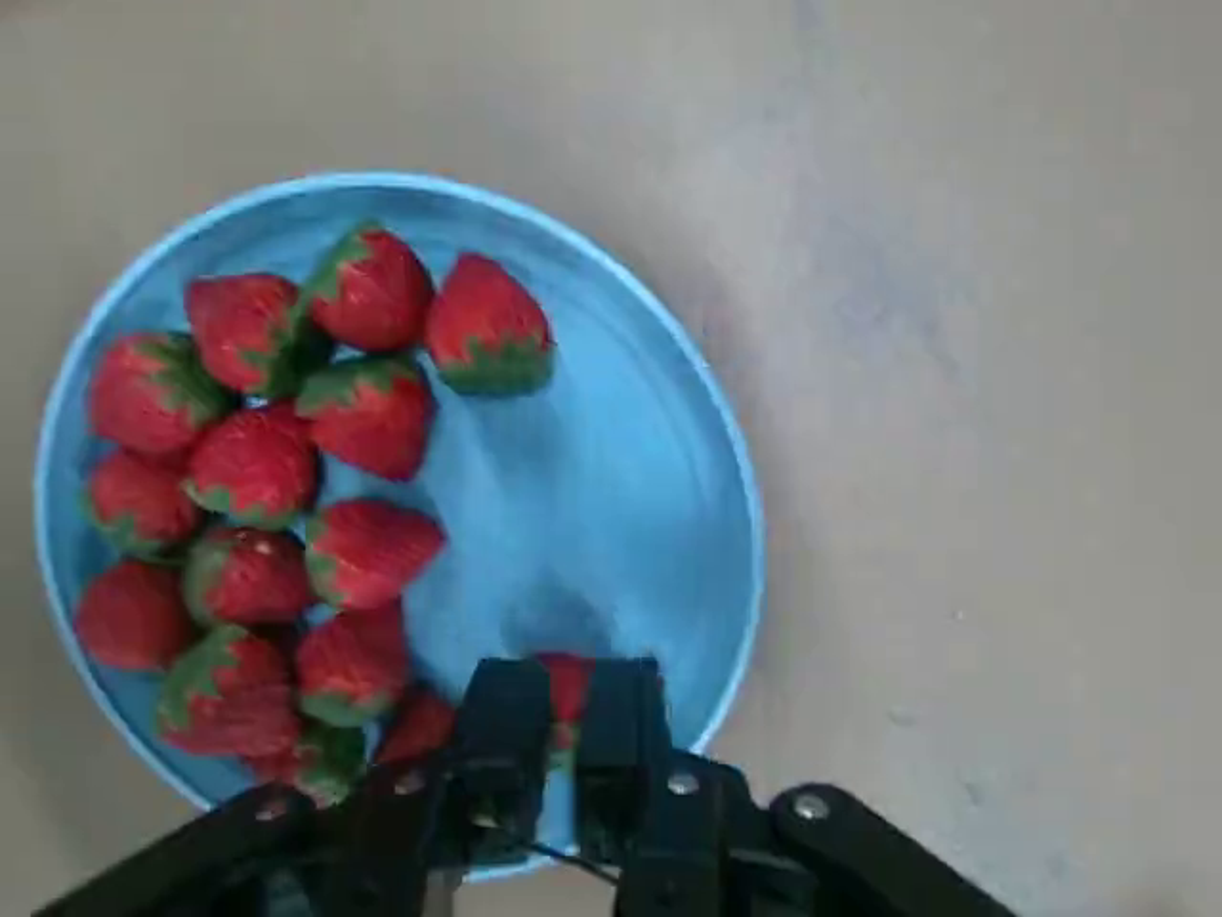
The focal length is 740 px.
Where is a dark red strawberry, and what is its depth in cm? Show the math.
Position in the image: (367, 405)
Opposite edges: (302, 393), (430, 425)
Apparent size = √((430 − 302)² + (425 − 393)²) = 132 px
True size ≈ 3.2 cm
Depth = focal length × true size / apparent size = 740 × 3.2 / 132 = 17.9 cm
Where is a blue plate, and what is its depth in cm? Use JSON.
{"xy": [596, 501], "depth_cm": 21.0}
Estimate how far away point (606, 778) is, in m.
0.112
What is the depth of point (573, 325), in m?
0.196
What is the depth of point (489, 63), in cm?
19.2
